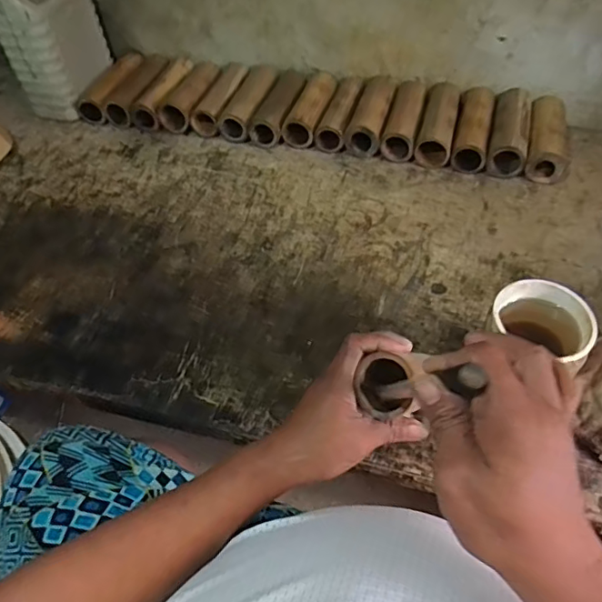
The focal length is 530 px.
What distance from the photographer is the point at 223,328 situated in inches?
26.75

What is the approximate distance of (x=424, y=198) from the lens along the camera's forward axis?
81.3 cm

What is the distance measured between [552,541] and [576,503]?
26 millimetres

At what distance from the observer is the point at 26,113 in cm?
103.0

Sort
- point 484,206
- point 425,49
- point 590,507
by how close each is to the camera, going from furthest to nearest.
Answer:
point 425,49
point 484,206
point 590,507

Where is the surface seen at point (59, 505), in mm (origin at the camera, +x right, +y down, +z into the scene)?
(-234, 197, 513)

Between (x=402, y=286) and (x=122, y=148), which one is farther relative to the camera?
(x=122, y=148)

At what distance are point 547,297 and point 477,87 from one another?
1.785 ft

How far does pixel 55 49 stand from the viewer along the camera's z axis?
0.899m

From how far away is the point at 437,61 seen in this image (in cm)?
91.3

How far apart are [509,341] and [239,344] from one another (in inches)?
15.53

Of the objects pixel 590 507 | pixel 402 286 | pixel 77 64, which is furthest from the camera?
pixel 77 64

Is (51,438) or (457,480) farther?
(51,438)

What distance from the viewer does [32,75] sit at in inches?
36.50

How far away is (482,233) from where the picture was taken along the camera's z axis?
0.758m

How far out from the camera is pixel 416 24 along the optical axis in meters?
0.871

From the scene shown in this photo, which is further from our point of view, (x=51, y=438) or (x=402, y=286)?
(x=402, y=286)

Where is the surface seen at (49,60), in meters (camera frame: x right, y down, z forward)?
(-0.429, -0.410, 0.904)

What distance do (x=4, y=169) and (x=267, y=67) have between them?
0.506 m

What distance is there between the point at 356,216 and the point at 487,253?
0.194 metres

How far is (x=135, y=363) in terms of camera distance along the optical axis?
2.161 ft

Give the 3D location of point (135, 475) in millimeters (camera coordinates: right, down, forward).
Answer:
(-173, 182, 553)

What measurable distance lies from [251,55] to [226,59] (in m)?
0.052
